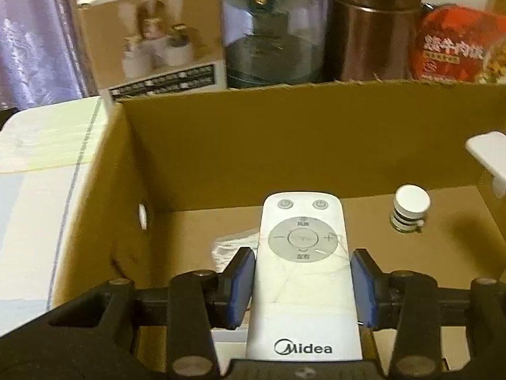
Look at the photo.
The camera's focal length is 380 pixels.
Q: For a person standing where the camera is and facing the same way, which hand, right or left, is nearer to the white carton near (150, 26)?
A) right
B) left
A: B)
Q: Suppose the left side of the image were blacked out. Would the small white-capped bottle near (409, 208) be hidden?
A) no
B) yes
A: A)
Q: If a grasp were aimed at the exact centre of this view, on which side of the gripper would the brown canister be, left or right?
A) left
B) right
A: B)
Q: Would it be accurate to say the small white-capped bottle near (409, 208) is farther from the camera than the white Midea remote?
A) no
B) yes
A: B)
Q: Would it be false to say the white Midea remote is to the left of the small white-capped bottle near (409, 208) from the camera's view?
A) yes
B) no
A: B)
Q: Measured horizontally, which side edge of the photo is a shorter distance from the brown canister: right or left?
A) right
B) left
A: A)
